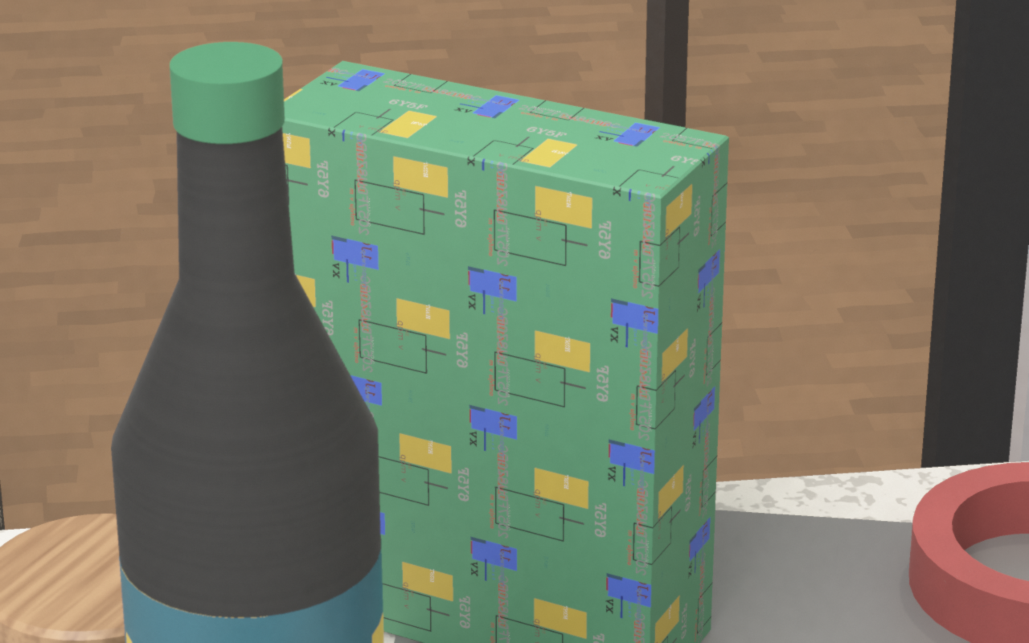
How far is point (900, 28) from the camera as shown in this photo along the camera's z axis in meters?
4.185

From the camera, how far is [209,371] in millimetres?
765

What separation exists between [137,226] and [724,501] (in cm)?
250.8

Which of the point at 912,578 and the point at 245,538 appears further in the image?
the point at 912,578

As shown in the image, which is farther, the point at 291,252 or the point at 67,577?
the point at 67,577

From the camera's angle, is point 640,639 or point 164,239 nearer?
point 640,639

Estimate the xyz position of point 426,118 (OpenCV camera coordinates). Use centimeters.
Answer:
(-3.0, -7.0, 96.8)

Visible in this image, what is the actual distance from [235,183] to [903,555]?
0.433 m

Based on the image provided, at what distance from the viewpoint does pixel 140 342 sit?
3.285m

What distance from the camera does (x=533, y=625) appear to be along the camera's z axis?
1011 millimetres

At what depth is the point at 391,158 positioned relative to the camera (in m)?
0.955

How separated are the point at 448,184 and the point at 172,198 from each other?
2734 millimetres

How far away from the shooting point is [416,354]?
3.230 ft

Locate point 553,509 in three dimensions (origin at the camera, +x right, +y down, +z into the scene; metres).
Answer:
(0.014, 0.066, 0.985)

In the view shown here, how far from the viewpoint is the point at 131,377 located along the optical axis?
3209mm

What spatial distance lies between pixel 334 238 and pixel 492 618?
152 mm

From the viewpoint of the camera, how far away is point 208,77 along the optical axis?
73.8cm
